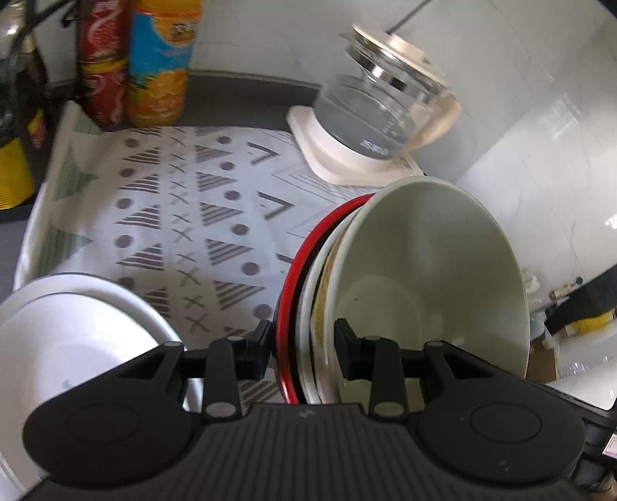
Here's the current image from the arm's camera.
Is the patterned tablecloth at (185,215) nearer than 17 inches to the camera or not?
yes

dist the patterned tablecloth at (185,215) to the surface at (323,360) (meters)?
0.241

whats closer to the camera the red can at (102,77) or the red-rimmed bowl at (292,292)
red-rimmed bowl

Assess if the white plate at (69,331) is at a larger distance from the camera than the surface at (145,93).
no

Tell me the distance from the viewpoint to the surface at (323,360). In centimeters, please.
10.0

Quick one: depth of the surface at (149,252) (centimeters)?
24.9

